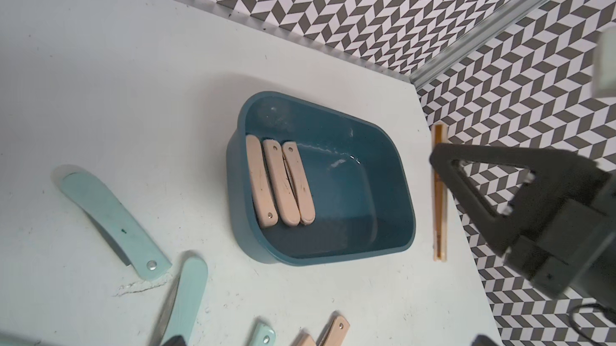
How distant is the mint knives from the gripper fingertips, in cm? Digits only. Answer: 20.0
